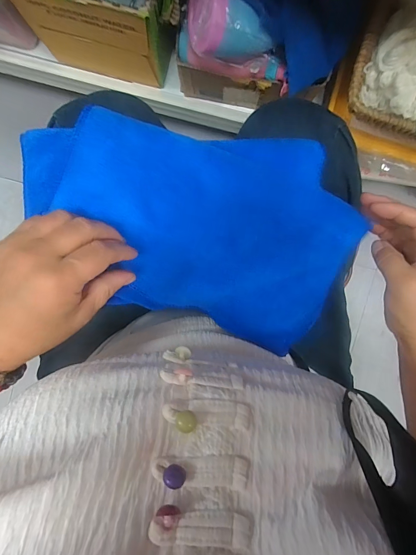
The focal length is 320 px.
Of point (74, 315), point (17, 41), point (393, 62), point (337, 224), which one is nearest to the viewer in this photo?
point (74, 315)

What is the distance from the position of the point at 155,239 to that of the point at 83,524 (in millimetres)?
220

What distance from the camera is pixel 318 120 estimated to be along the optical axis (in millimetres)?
348

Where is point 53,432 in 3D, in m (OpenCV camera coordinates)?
(-0.091, 0.091, 0.185)

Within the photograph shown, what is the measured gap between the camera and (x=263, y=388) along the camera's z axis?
0.675 ft

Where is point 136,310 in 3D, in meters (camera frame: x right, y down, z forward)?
(-0.083, 0.038, 0.366)

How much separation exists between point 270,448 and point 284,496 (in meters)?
0.02

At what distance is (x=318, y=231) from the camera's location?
0.977ft

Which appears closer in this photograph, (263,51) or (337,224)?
(337,224)

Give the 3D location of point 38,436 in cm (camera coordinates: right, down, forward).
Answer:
(-9.8, 9.3, 18.4)

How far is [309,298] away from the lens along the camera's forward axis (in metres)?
0.33

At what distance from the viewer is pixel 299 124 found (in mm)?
344

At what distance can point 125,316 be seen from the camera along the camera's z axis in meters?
0.37

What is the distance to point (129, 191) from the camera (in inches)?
11.39

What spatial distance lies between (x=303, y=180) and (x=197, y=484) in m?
0.26

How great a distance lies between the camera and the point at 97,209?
0.960ft

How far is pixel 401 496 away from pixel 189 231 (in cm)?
24.6

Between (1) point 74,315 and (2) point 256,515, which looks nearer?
(2) point 256,515

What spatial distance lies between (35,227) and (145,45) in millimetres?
348

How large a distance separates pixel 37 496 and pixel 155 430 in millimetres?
62

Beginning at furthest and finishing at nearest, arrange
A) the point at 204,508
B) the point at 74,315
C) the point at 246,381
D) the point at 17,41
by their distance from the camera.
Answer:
the point at 17,41 > the point at 74,315 > the point at 246,381 > the point at 204,508

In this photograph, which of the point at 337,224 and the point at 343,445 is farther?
the point at 337,224

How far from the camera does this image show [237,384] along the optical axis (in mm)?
206
